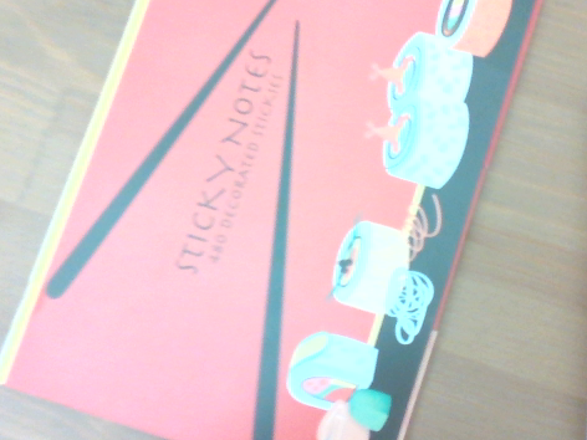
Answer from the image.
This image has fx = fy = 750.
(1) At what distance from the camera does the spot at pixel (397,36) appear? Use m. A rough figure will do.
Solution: Estimated at 0.25 meters.
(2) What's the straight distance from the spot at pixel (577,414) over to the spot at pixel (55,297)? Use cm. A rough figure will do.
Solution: approx 17 centimeters
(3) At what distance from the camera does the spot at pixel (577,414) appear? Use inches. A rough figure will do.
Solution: About 10 inches from the camera.
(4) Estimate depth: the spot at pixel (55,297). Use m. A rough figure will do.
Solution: Looks like 0.25 meters.
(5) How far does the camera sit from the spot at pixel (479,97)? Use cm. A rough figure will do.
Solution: It's about 24 centimeters away.
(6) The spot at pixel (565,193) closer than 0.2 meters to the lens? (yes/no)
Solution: No.
